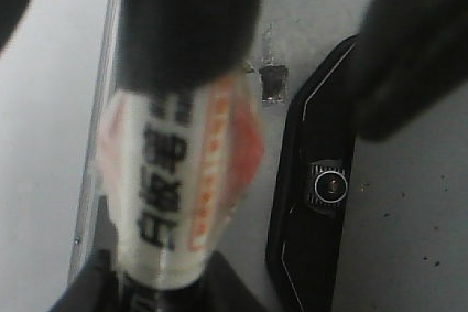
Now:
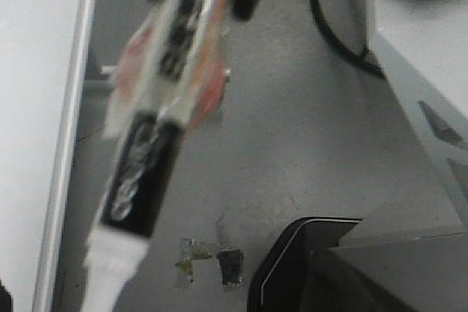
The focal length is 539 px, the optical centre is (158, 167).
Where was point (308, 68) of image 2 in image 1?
out of view
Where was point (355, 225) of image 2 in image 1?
hidden
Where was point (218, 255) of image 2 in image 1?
[261, 69]
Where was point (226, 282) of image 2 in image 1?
[266, 98]
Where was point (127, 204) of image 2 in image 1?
moved
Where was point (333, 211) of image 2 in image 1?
hidden
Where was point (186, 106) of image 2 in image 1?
moved
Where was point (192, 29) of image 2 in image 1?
moved
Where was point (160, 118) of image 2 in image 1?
moved
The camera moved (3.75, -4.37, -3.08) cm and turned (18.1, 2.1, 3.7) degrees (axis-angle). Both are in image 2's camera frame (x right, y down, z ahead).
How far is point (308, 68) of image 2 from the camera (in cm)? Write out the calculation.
In image 1: out of view, so can't triangulate
Estimated depth ≈ 124.6 cm
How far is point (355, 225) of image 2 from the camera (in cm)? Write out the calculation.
In image 1: hidden, so can't triangulate
Estimated depth ≈ 98.4 cm
